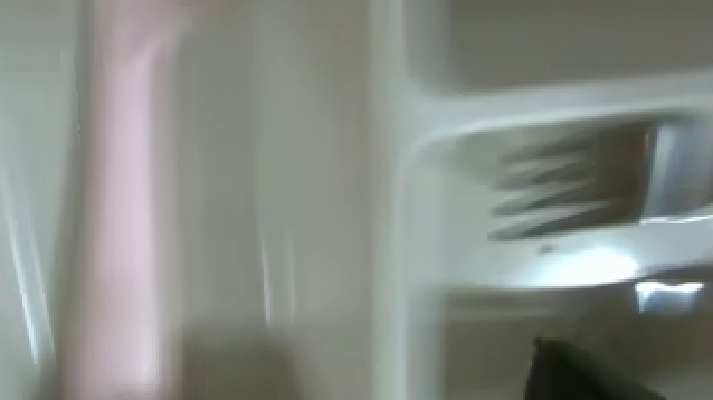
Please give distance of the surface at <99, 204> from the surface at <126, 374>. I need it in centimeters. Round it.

approx 4 cm

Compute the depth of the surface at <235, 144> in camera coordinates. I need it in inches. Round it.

The surface at <235, 144> sits about 6 in away.

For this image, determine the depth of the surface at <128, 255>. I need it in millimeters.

Its depth is about 152 mm.

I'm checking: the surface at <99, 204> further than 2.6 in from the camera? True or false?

true

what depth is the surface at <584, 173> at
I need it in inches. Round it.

Roughly 7 in from the viewpoint.

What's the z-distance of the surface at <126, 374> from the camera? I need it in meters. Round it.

The depth is 0.16 m.

